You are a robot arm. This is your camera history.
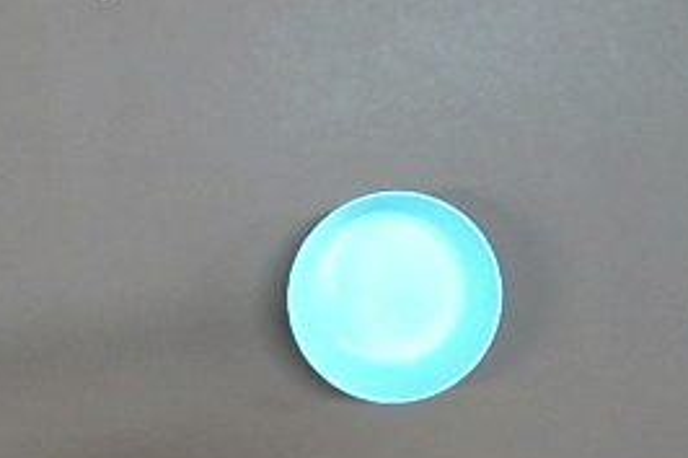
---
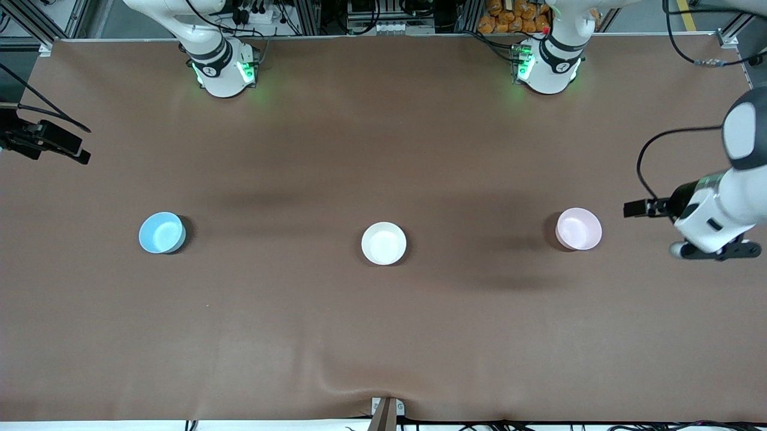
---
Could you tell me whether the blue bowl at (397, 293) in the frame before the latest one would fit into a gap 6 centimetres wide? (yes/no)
No.
